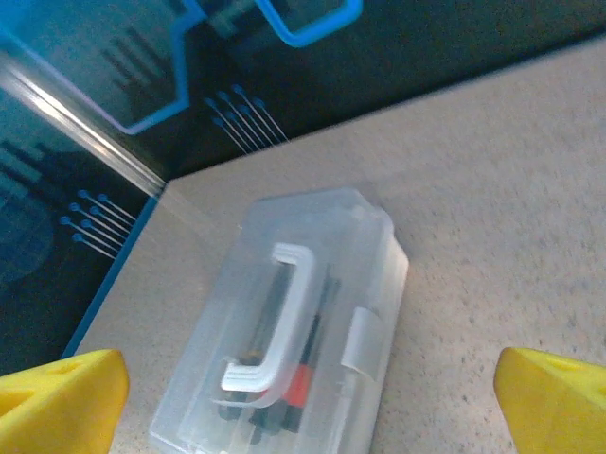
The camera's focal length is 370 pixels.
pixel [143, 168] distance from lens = 916 millimetres
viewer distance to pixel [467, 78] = 522 millimetres
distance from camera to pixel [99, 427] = 83 millimetres
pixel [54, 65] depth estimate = 707 millimetres
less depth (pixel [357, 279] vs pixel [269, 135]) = pixel [357, 279]
